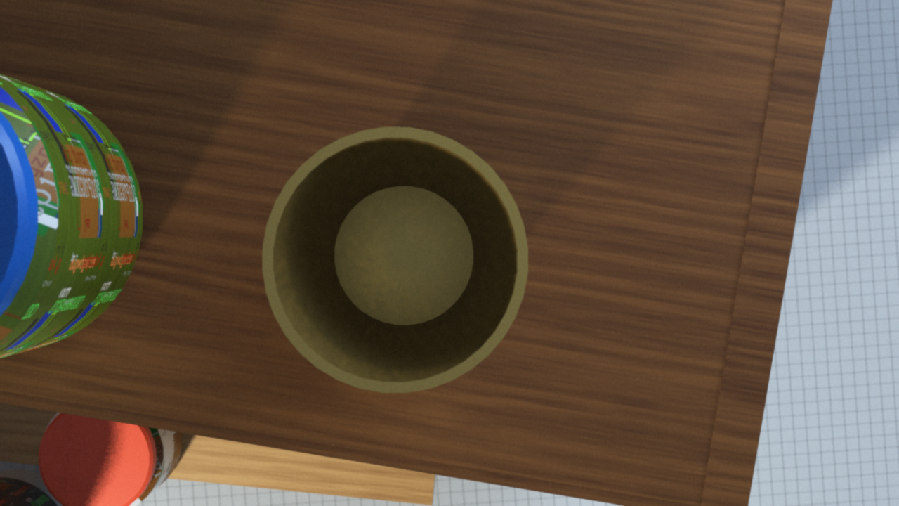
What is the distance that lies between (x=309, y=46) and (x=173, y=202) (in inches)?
2.68

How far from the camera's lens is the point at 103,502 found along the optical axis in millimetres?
1051

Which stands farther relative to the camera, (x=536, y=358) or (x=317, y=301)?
(x=536, y=358)

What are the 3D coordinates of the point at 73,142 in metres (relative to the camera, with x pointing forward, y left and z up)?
(0.501, 0.105, 0.031)

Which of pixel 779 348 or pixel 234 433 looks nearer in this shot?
pixel 234 433

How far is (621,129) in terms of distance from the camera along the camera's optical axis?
1.934 feet

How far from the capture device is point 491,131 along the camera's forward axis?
0.590 meters

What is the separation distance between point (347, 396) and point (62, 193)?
0.155 metres

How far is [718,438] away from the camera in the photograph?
0.590 m

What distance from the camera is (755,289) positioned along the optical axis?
59.0cm

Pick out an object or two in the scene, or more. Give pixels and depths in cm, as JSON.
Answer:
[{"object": "jar", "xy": [105, 460], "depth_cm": 105.1}]

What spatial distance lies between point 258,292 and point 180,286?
26mm

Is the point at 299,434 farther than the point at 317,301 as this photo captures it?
Yes

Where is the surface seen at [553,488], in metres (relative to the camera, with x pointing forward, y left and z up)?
(0.591, -0.034, -0.077)

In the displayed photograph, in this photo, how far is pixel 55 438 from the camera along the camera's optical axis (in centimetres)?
105.1

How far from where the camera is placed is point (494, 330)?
496 mm

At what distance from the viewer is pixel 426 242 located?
23.07 inches

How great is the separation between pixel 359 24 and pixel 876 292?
0.647m
